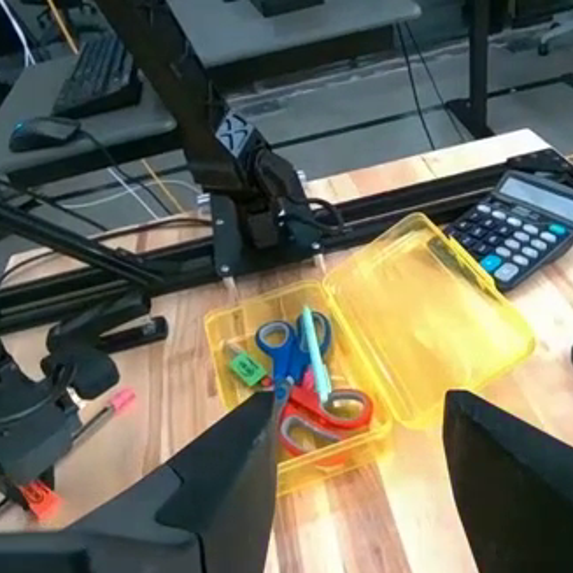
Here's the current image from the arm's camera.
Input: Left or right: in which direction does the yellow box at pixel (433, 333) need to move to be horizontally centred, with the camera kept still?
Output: left
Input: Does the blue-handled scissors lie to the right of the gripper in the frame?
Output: nope
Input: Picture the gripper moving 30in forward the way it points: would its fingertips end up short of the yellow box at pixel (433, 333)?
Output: nope
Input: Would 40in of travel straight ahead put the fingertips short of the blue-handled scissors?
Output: nope
